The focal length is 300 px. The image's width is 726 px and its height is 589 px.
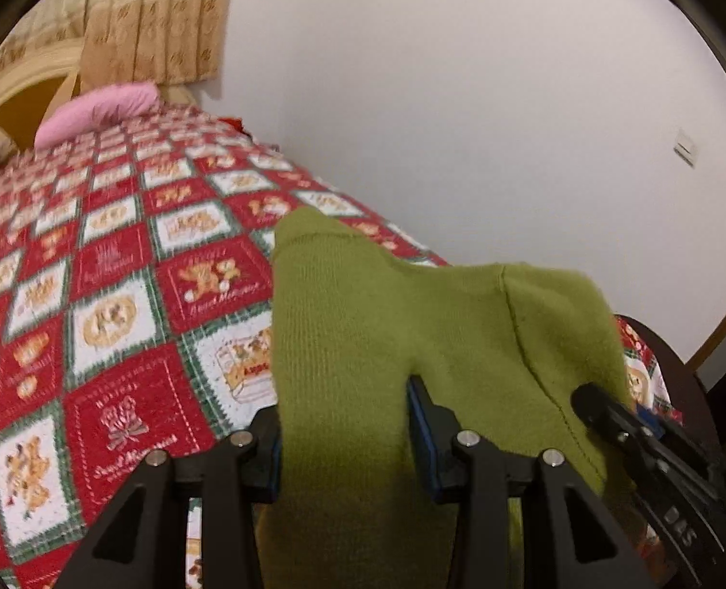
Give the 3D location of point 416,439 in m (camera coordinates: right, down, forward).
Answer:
(0.018, 0.047, 0.087)

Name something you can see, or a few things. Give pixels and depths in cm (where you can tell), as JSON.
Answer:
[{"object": "green knit sweater", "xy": [410, 327], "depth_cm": 13.8}, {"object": "small wall plate", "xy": [685, 147]}, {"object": "bedspread", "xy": [122, 317], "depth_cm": 18.0}]

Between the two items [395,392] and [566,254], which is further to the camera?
[566,254]

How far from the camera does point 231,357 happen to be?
18.1 cm

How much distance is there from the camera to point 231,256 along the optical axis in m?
0.262

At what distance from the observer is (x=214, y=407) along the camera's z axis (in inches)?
5.92

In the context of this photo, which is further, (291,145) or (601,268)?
(291,145)

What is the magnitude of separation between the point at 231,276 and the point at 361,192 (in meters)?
1.400

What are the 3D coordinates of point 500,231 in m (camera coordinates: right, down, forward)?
(0.535, -0.248, 1.050)

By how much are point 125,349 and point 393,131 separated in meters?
1.354

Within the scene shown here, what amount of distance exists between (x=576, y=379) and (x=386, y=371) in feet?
0.356

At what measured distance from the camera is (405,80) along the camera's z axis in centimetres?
103.8

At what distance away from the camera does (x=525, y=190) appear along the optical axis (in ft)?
2.960

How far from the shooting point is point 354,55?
44.70 inches

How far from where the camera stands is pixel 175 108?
3.113 feet

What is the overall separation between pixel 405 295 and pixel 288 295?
0.208 ft

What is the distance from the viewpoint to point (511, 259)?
41.62 inches

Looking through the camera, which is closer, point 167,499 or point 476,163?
point 167,499
